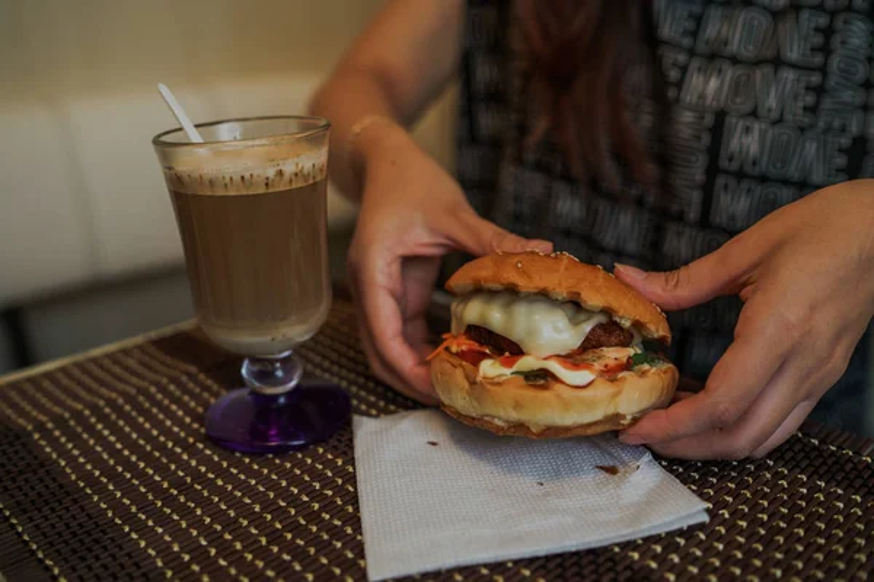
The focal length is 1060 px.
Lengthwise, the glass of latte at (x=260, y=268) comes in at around 155 mm.
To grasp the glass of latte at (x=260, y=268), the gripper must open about 65 mm.
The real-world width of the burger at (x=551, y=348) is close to 101 mm.
